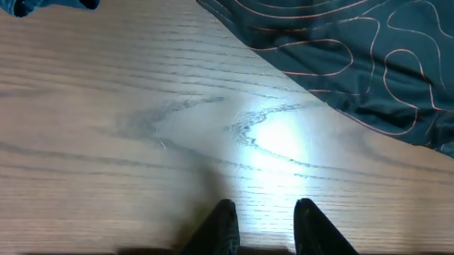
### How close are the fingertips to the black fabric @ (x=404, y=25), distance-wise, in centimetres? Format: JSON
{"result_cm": 21.5}

